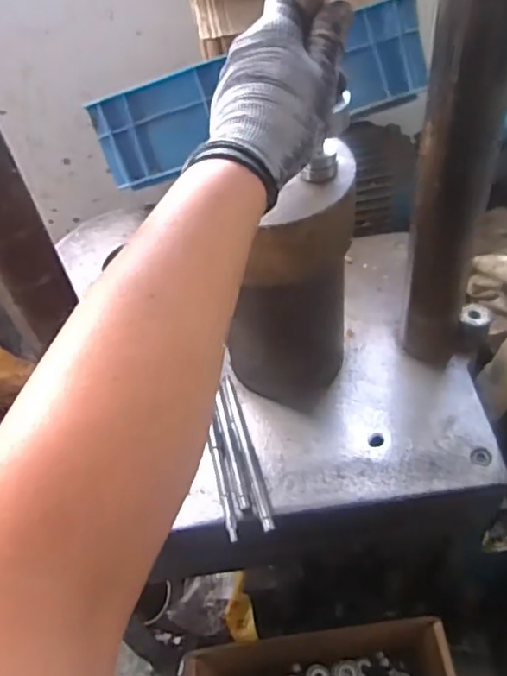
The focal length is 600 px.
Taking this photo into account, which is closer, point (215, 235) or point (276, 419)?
point (215, 235)

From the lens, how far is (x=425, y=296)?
0.62m

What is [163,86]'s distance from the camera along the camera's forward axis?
30.42 inches

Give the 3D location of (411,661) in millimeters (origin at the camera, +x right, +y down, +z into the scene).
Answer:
(215, 434, 801)

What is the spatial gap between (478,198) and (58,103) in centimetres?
75.0

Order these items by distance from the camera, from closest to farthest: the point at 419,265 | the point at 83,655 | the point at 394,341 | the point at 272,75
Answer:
the point at 83,655
the point at 272,75
the point at 419,265
the point at 394,341

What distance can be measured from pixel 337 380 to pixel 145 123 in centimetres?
42.2

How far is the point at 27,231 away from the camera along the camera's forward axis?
52.0 centimetres

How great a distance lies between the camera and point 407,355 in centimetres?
68.1

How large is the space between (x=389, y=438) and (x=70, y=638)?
43.4cm

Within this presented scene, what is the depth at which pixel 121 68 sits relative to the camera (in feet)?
3.21

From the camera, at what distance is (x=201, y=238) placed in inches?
12.83

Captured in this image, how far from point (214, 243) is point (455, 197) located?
288 millimetres

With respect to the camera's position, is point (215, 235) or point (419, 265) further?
point (419, 265)

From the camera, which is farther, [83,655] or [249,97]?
[249,97]

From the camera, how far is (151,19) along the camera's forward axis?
3.059 ft

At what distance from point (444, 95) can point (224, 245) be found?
9.21 inches

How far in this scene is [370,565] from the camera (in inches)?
36.13

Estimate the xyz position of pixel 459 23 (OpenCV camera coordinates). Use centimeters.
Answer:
(14.4, -21.9, 40.7)

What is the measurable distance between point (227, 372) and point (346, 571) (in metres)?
0.41

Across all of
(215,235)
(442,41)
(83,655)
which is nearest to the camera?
(83,655)

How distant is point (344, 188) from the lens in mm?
482

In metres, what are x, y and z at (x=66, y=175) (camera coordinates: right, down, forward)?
(-0.349, -0.307, 1.136)
